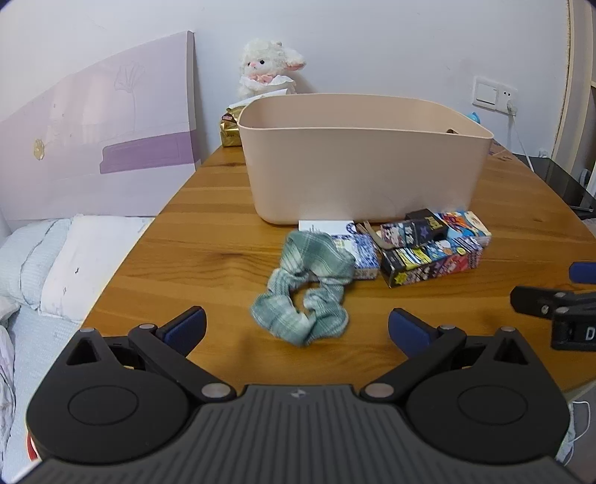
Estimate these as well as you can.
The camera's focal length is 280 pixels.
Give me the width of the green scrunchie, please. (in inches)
2.4 in
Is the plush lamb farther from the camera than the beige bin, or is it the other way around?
The plush lamb
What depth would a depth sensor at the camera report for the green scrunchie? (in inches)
8.3 in
